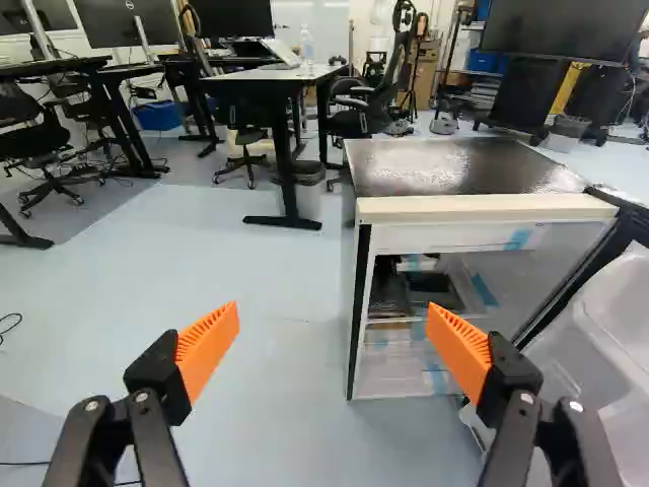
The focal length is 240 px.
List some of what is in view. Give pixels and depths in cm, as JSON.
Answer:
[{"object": "door", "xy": [598, 345], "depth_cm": 39.2}]

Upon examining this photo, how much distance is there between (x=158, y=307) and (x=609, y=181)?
395.8 cm

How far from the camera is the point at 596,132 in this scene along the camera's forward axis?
314.2 centimetres

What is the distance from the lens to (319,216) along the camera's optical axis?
1727 millimetres

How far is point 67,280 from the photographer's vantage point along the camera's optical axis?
1.19 m

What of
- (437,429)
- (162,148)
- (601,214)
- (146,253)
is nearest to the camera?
(601,214)

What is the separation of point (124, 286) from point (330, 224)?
1.17 metres

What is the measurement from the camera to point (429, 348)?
93.0cm

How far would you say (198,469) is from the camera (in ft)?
2.12

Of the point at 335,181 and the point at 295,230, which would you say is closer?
the point at 295,230

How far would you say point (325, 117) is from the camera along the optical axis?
2.11 m

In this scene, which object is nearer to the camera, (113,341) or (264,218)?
(113,341)

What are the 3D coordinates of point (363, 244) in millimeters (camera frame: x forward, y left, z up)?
(408, -49, 18)

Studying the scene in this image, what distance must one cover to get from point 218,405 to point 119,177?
8.277 feet

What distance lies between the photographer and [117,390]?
2.610ft

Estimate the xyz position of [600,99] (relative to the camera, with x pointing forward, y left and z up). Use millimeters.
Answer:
(2936, -3417, 1994)

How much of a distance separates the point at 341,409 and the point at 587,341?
671mm

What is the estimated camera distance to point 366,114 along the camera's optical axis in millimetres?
1611
